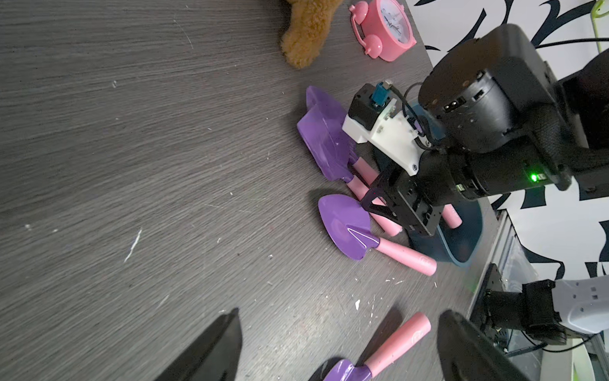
Q: Need depth of the point at [428, 369] from the camera.
A: Approximately 36.8 centimetres.
Q: Which of the point at [196, 245] and the point at [301, 262] is at the front, depth-wise?
A: Closer: the point at [196, 245]
Q: camera to the point at [220, 69] longer than camera to the point at [129, 45]? Return a boolean.
A: True
Q: I'd like the distance from the camera to the point at [384, 356].
A: 30.4 centimetres, roughly.
Q: Camera distance of the point at [221, 82]?
A: The camera is 28.4 centimetres from the point at [221, 82].
